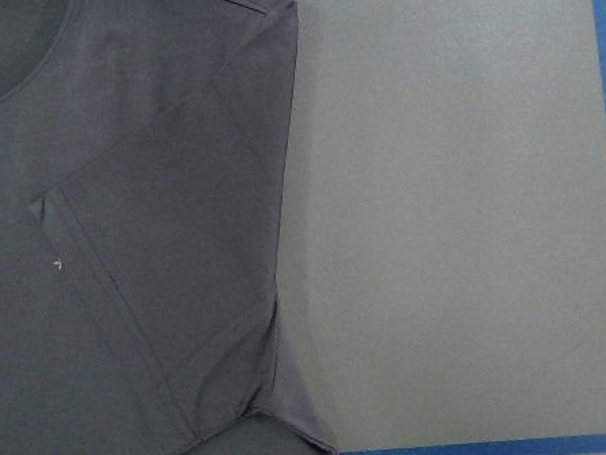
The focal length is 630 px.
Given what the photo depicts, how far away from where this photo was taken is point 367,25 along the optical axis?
36.1 centimetres

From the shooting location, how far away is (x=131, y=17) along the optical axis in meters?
0.386

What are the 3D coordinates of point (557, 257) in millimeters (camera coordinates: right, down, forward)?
(138, 16, 336)

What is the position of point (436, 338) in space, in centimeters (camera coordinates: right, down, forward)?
(7.4, 6.1, 34.6)

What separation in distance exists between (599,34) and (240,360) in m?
0.268

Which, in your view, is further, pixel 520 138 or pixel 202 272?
pixel 202 272

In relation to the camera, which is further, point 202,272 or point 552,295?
point 202,272

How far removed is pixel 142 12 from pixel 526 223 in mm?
256

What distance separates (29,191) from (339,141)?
193 millimetres

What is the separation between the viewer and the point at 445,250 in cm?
34.7

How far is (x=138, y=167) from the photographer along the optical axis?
38.2 cm

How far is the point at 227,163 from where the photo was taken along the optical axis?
37.0 cm

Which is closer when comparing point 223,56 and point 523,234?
point 523,234

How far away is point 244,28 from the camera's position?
371 mm

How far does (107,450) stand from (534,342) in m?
0.252

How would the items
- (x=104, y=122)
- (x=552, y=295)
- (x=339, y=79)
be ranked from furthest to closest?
(x=104, y=122)
(x=339, y=79)
(x=552, y=295)

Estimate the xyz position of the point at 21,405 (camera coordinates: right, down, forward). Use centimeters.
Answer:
(-16.9, 10.7, 38.7)

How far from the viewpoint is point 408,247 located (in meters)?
0.351

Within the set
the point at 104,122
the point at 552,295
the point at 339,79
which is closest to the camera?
the point at 552,295

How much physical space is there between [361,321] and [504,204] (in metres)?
0.103

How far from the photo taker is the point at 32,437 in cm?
38.5

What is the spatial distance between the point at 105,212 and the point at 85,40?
10.6cm

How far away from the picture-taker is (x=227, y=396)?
0.362 meters
